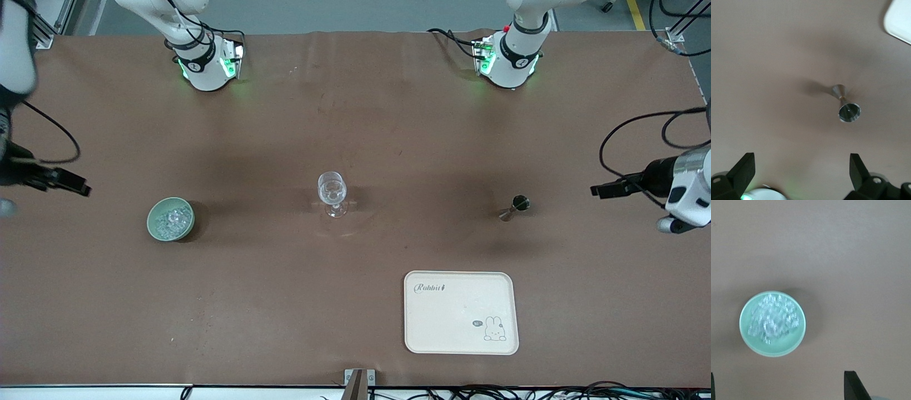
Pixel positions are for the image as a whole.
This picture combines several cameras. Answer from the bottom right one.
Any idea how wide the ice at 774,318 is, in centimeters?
10.8 centimeters.
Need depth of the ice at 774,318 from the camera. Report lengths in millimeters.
472 millimeters.
